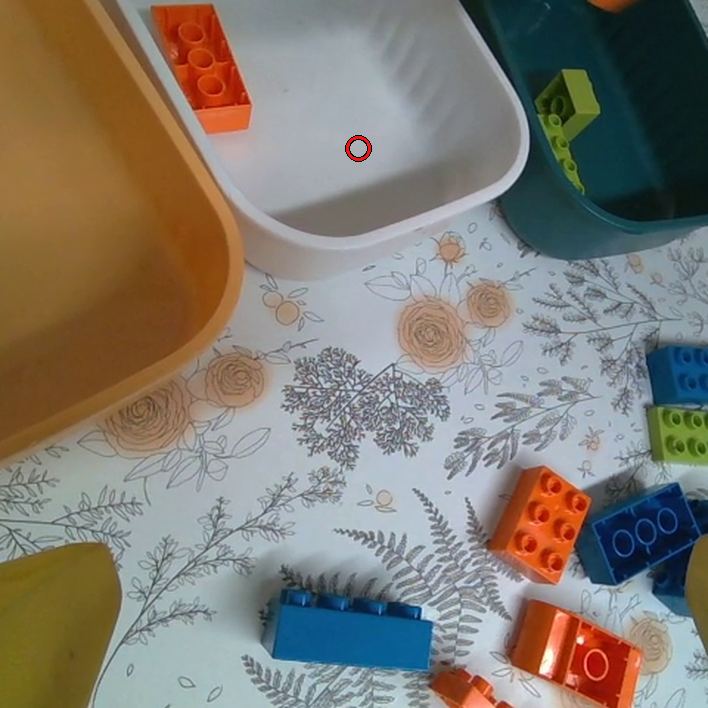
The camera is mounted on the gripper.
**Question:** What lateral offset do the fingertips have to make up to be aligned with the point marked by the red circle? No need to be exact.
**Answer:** Left by 22 mm

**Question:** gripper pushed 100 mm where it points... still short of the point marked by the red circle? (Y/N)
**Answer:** Y

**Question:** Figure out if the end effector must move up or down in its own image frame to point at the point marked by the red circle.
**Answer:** Up

